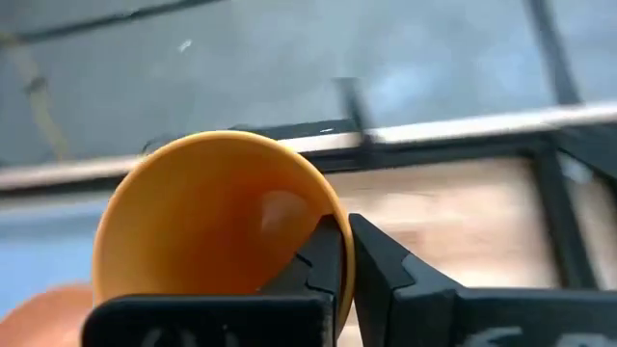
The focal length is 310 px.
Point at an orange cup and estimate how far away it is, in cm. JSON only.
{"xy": [217, 207], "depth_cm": 13.8}
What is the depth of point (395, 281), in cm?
6.2
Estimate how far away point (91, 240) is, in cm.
35.5
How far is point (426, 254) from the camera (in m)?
0.282
